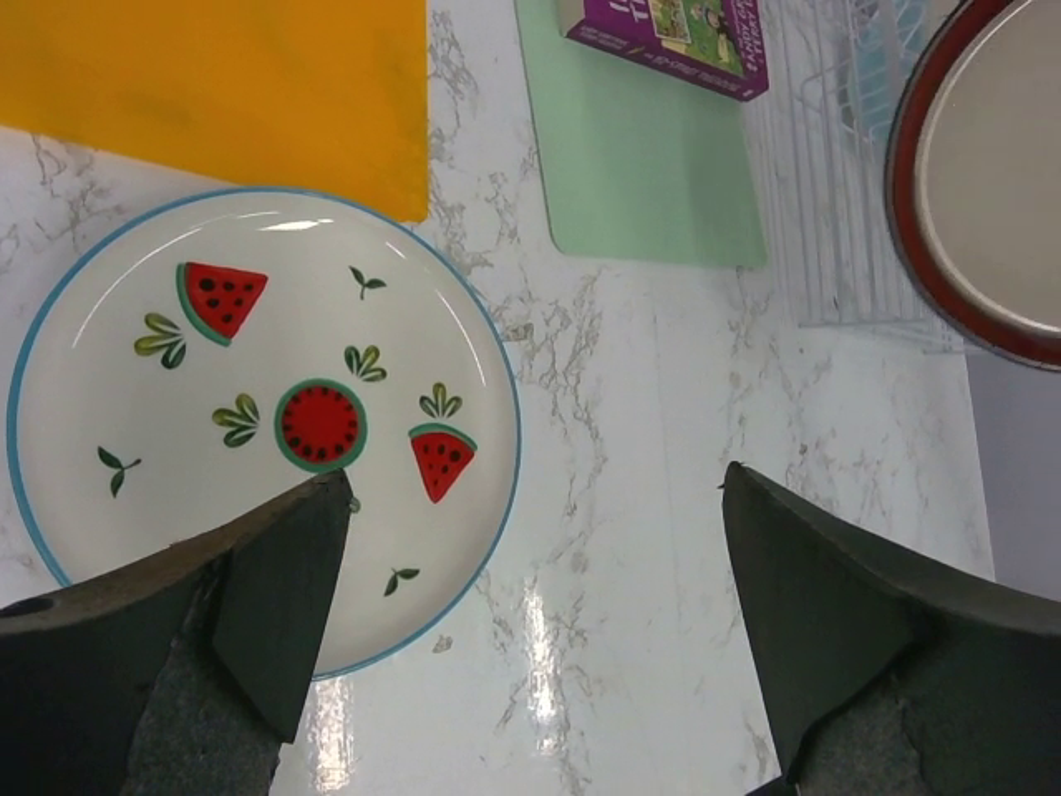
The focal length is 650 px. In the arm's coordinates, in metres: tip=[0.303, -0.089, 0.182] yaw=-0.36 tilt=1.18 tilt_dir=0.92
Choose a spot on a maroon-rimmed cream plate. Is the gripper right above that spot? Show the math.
Maroon-rimmed cream plate: at (973, 148)
Going straight down, the gripper lands at: (314, 511)
Error right in the picture ≈ 0.246 m
Error up in the picture ≈ 0.170 m
Picture right, in the arm's axes = (cos(yaw), sin(yaw)) = (cos(-0.36), sin(-0.36)) = (0.936, -0.352)
Picture up, in the arm's axes = (-sin(yaw), cos(yaw)) = (0.352, 0.936)
Move = error right × picture right + error up × picture up = 0.246 × (0.936, -0.352) + 0.170 × (0.352, 0.936) = (0.290, 0.073) m
New position = tip + move = (0.303, -0.089) + (0.290, 0.073) = (0.593, -0.016) m
Distance to move = √(0.290² + 0.073²) = 0.299 m
Lined up (within 0.02 m)? 0.299 ≥ 0.02, so no
